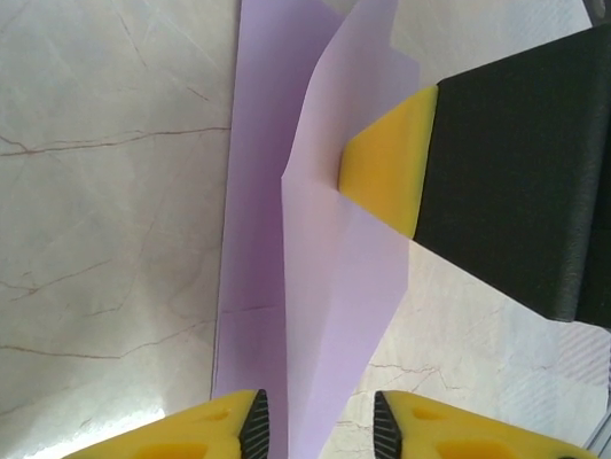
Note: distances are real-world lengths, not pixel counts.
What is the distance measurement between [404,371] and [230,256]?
0.358 ft

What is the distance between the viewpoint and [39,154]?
9.7cm

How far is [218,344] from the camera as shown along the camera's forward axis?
0.129 metres

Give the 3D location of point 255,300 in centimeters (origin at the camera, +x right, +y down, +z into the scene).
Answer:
(-1.5, 2.2, 13.8)

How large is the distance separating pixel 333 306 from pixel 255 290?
1.43 inches

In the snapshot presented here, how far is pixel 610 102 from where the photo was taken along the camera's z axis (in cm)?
8.4

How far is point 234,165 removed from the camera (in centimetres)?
13.1

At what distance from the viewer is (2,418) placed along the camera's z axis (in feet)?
0.305

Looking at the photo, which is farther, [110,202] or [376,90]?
[376,90]

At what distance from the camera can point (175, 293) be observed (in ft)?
0.393

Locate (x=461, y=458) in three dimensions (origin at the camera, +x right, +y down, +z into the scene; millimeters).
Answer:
(25, 37, 71)

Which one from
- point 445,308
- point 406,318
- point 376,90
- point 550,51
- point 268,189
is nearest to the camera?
point 550,51

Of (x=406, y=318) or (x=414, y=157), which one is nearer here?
(x=414, y=157)

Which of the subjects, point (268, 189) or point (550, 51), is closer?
point (550, 51)

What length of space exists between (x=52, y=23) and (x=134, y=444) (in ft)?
0.284

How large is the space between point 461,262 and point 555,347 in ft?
1.064

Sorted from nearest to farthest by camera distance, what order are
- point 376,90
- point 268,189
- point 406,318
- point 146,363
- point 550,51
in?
point 550,51
point 146,363
point 268,189
point 376,90
point 406,318

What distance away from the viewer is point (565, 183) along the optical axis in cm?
8.4

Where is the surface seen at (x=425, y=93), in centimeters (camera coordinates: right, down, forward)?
(2.7, -3.1, 10.1)

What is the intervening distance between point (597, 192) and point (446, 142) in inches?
1.23

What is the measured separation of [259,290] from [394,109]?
67 millimetres

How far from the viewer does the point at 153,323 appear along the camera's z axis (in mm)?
116

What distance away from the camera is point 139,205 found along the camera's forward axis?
0.112 metres
